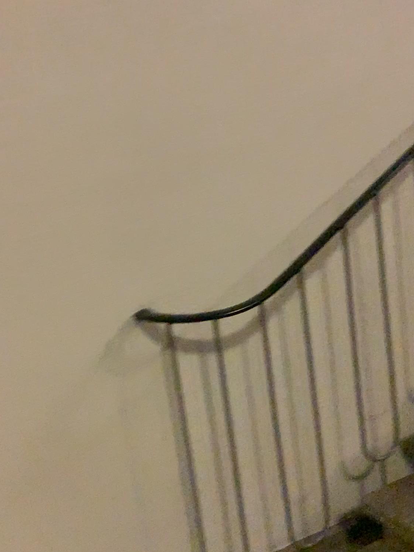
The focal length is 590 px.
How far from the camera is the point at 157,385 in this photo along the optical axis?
182 centimetres

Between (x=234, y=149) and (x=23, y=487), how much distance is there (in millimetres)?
1183

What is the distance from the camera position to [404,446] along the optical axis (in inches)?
89.0

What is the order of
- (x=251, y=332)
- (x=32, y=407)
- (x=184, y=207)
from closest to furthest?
1. (x=32, y=407)
2. (x=184, y=207)
3. (x=251, y=332)

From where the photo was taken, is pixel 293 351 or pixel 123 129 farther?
pixel 293 351

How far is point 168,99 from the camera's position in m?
1.73

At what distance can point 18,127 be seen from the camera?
157 centimetres

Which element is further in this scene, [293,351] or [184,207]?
[293,351]

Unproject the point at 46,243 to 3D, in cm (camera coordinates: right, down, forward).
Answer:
(-44, -9, 163)

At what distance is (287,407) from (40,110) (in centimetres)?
122

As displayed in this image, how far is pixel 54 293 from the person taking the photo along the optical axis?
1659mm

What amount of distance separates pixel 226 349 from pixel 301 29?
1.03 meters

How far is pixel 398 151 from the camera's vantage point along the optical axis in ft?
6.85

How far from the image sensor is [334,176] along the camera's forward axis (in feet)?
6.53

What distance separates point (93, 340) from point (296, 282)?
70cm

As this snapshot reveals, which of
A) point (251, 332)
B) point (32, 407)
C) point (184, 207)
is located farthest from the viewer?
point (251, 332)

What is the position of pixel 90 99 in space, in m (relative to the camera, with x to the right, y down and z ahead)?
(-0.32, -0.49, 1.64)

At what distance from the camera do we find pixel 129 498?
1823 mm

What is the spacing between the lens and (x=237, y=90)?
1815 mm

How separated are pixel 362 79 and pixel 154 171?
31.4 inches

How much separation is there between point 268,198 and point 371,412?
2.97ft

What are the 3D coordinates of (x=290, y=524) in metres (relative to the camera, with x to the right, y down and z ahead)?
(0.28, 0.84, 1.98)

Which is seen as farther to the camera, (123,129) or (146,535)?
(146,535)
